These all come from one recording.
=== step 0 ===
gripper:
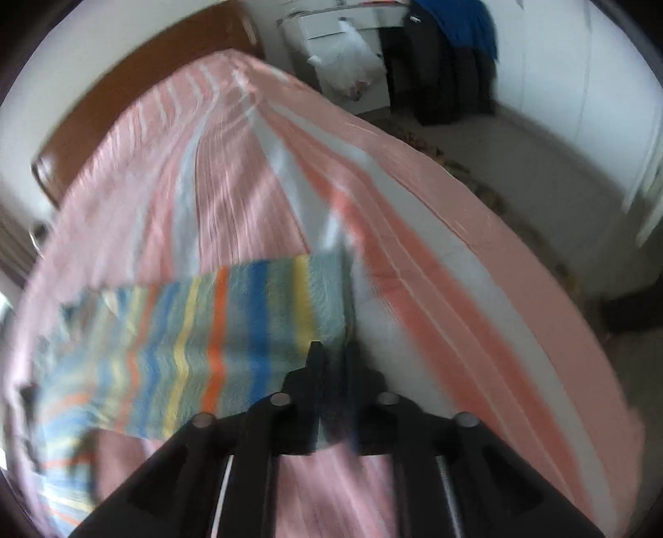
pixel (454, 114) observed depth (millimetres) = 1159
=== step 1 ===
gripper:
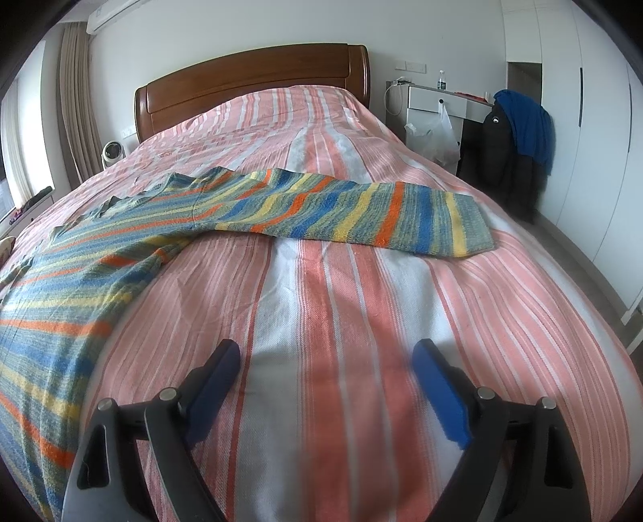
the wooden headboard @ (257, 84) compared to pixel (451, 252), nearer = pixel (451, 252)
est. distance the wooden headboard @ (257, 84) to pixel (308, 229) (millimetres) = 1643
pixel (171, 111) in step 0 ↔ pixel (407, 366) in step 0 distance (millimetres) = 1258
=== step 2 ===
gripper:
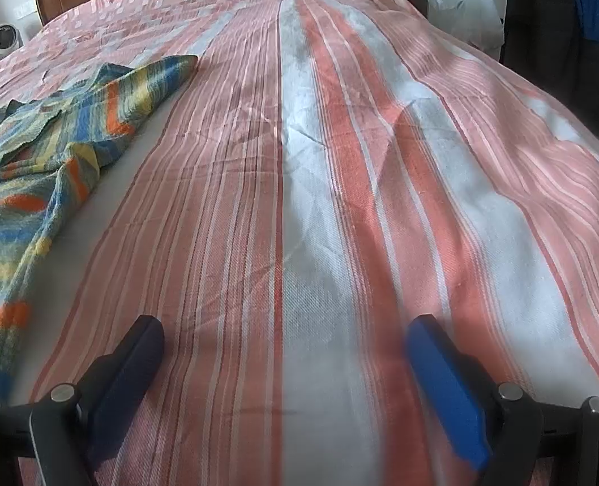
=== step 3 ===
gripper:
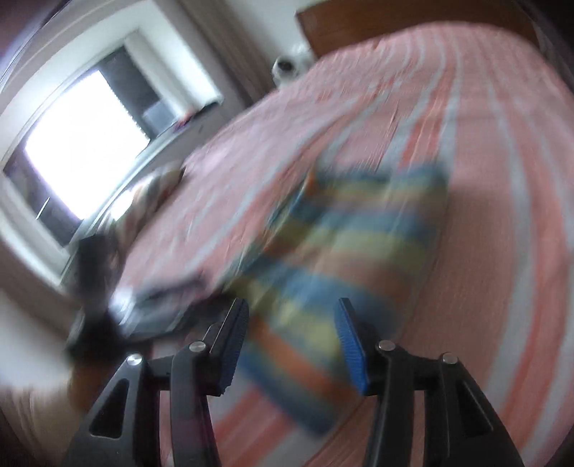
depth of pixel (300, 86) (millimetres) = 819
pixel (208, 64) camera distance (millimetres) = 1480
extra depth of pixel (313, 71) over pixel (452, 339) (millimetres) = 951
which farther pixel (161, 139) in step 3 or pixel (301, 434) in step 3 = pixel (161, 139) in step 3
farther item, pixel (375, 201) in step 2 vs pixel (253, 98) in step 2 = pixel (253, 98) in step 2
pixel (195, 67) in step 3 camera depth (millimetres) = 1473
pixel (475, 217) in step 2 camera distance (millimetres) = 130
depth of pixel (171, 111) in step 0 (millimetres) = 746
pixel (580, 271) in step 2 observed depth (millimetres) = 104
